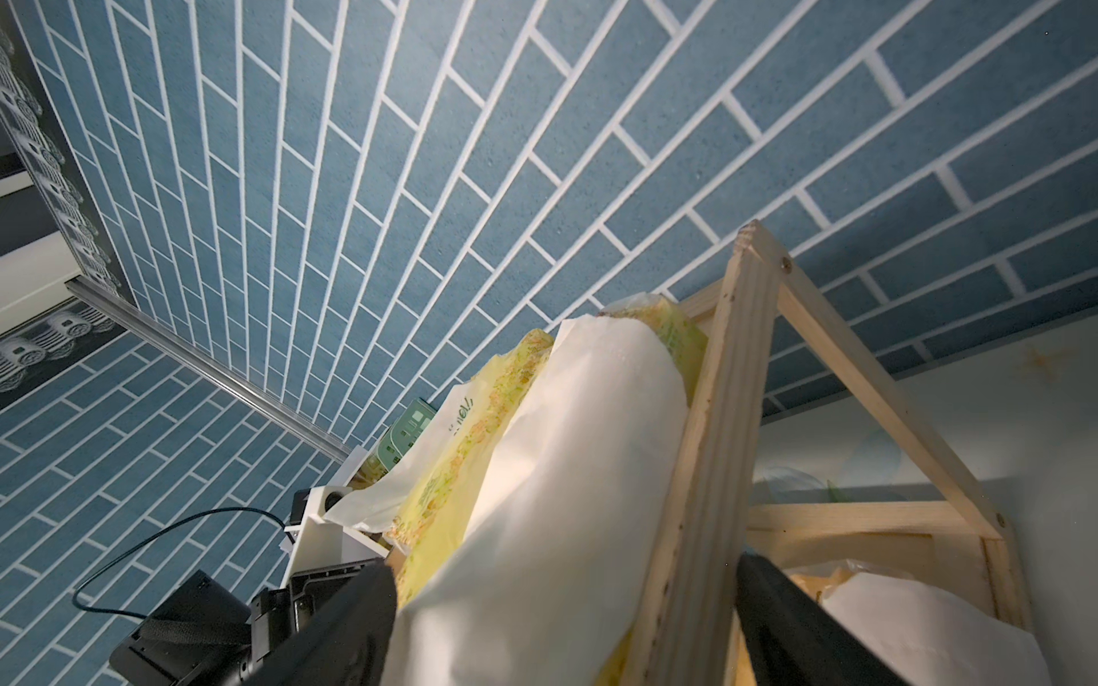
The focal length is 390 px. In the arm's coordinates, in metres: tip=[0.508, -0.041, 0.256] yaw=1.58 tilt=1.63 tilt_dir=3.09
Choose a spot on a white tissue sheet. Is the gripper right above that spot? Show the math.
White tissue sheet: at (564, 475)
Where the gripper would land: (557, 576)
Error right in the picture ≈ 0.015 m
Error up in the picture ≈ 0.013 m
Picture right, in the arm's axes = (cos(yaw), sin(yaw)) = (cos(1.58), sin(1.58)) = (-0.009, 1.000)
Picture up, in the arm's axes = (-sin(yaw), cos(yaw)) = (-1.000, -0.009)
Move = error right × picture right + error up × picture up = 0.015 × (-0.009, 1.000) + 0.013 × (-1.000, -0.009) = (-0.013, 0.015) m
Goal = tip + move = (0.508, -0.041) + (-0.013, 0.015) = (0.495, -0.026) m
Length of the move = √((-0.013)² + 0.015²) = 0.01985 m
Lined up (within 0.02 m)? 0.01985 < 0.02, so yes
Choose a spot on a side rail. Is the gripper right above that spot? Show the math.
Side rail: at (706, 475)
Where the gripper would land: (557, 576)
Error right in the picture ≈ 0.039 m
Error up in the picture ≈ 0.015 m
Picture right, in the arm's axes = (cos(yaw), sin(yaw)) = (cos(1.58), sin(1.58)) = (-0.009, 1.000)
Picture up, in the arm's axes = (-sin(yaw), cos(yaw)) = (-1.000, -0.009)
Move = error right × picture right + error up × picture up = 0.039 × (-0.009, 1.000) + 0.015 × (-1.000, -0.009) = (-0.015, 0.039) m
Goal = tip + move = (0.508, -0.041) + (-0.015, 0.039) = (0.493, -0.002) m
Length of the move = √((-0.015)² + 0.039²) = 0.042 m
Lined up (within 0.02 m)? 0.042 ≥ 0.02, so no
